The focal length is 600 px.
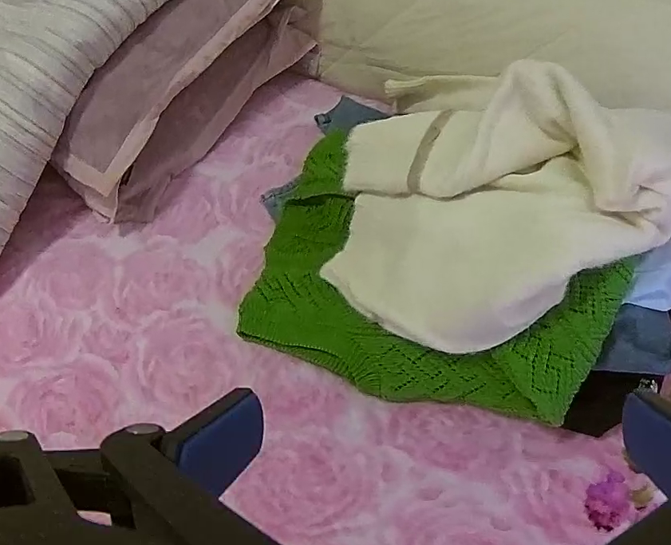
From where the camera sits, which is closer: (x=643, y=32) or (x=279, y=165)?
(x=643, y=32)

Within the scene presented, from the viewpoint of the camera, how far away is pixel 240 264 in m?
0.751

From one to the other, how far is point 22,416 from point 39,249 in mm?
259

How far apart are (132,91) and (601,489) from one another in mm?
732

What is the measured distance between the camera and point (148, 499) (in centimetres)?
8.1

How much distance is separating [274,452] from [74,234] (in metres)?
0.439

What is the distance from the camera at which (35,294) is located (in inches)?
28.92

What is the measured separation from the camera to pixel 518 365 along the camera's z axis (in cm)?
50.9

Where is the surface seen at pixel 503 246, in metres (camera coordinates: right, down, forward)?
(0.143, -0.023, 0.506)

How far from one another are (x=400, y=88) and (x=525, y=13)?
0.209 metres

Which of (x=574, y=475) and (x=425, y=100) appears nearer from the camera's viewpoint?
(x=574, y=475)

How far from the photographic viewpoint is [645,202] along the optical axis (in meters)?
0.470

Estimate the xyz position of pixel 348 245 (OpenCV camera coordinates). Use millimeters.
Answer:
(13, -29, 651)

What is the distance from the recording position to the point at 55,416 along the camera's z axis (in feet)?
2.043

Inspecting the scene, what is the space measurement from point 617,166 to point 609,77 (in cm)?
31.5

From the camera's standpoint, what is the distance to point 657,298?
0.498m

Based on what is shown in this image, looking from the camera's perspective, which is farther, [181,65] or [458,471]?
[181,65]

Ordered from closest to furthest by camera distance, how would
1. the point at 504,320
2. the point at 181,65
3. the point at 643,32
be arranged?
the point at 504,320 < the point at 643,32 < the point at 181,65

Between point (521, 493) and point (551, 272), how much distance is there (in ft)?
0.713

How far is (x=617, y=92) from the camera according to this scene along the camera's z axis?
0.704 meters

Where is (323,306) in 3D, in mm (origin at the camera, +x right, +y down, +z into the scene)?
(-13, 36, 654)

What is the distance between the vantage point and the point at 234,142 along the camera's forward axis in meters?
0.892

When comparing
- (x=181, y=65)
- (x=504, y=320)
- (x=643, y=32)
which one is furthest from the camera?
(x=181, y=65)
